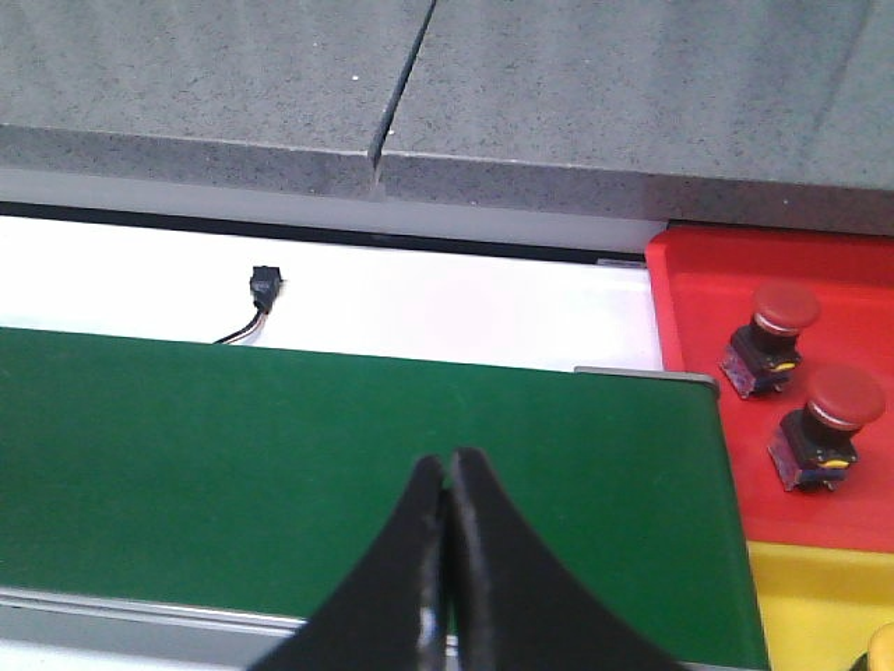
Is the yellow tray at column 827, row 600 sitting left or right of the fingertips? right
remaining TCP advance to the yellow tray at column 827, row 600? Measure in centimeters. 19 cm
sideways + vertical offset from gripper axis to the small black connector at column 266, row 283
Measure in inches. 5 in left / 3 in down
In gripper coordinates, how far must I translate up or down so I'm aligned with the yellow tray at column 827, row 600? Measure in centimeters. 19 cm down
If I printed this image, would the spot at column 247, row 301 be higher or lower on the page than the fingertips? higher
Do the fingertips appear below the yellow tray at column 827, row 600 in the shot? no
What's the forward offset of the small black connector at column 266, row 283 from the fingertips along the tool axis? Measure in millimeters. 391 mm
